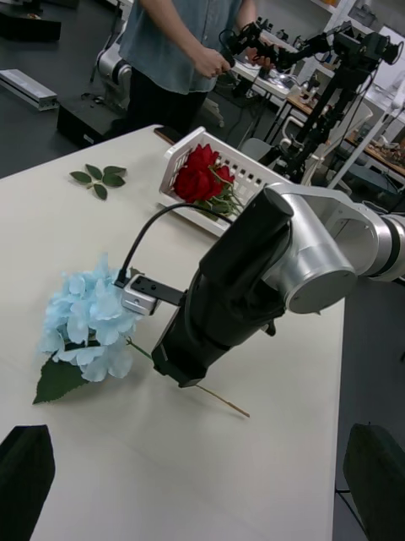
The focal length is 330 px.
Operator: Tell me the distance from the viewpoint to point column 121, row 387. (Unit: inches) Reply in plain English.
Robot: Roughly 17.0 in from the viewpoint.
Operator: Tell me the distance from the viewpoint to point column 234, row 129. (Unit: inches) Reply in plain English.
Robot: Roughly 146.4 in from the viewpoint.
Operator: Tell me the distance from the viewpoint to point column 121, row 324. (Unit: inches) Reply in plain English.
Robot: Roughly 15.0 in from the viewpoint.
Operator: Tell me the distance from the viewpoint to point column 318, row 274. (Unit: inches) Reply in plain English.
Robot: Roughly 10.1 in from the viewpoint.
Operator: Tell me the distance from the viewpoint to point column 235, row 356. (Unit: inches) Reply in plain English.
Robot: Roughly 21.5 in from the viewpoint.
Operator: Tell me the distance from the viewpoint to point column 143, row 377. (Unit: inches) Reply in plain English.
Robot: Roughly 17.9 in from the viewpoint.
